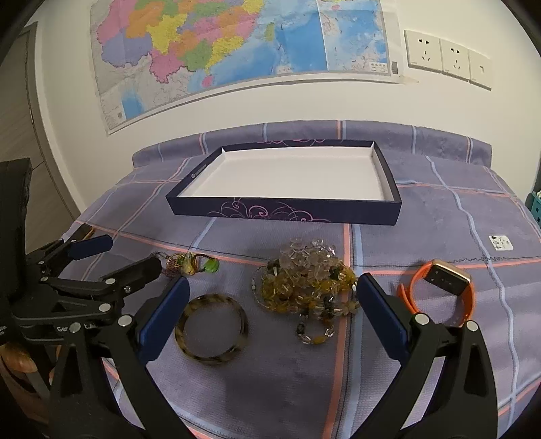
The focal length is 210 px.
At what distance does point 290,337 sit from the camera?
0.434ft

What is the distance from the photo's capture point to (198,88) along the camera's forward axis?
42.5 centimetres

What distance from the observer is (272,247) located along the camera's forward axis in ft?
0.685

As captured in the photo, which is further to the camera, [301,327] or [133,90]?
[133,90]

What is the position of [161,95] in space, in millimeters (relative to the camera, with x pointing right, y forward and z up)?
(-315, 451, 346)

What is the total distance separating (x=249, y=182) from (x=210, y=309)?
8.11 inches

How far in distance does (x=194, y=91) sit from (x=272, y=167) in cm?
31.9

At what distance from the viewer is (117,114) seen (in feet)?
1.692

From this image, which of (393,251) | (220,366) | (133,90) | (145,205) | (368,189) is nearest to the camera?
(220,366)

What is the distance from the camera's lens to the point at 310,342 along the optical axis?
0.126 m

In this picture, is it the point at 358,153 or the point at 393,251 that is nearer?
the point at 393,251

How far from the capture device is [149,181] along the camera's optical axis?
0.401m

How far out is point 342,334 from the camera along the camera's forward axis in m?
0.126

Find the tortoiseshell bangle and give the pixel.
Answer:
[212,329]

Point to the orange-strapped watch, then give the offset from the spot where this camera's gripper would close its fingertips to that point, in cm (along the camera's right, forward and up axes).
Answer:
(439, 288), offset (14.4, -0.1, -2.5)

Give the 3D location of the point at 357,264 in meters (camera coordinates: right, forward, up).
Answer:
(0.077, 0.173, -0.042)

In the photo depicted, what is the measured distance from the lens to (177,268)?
197 millimetres

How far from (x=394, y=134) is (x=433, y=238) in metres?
0.286

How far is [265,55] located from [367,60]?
0.215 metres
